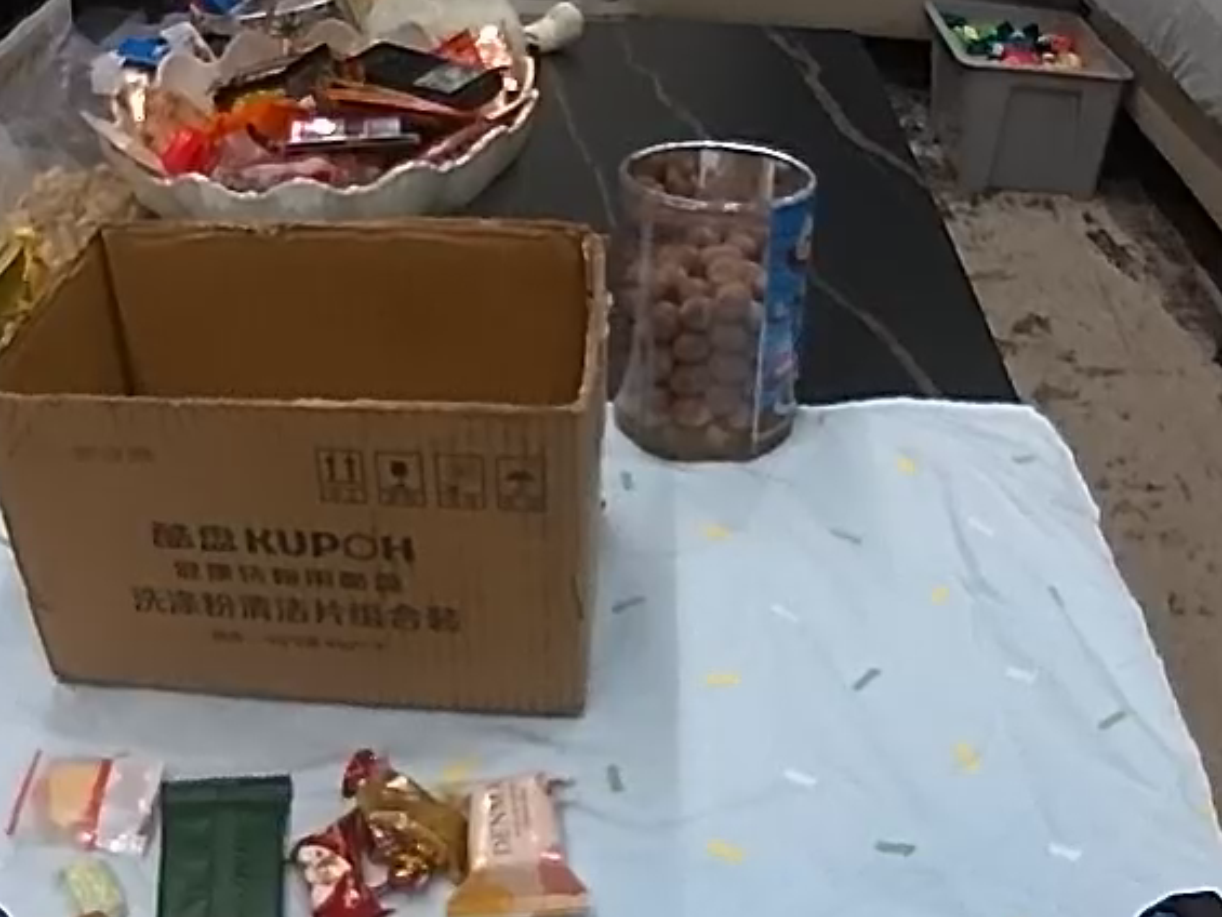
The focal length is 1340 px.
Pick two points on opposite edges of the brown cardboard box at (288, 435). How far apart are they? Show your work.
True size ≈ 20.4 cm
Edge pixels: (282, 695), (294, 228)
Size in the image = √((294 - 282)² + (695 - 228)²) = 467 px
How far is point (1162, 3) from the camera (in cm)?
154.4
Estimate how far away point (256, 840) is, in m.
0.479
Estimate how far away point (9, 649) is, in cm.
56.8
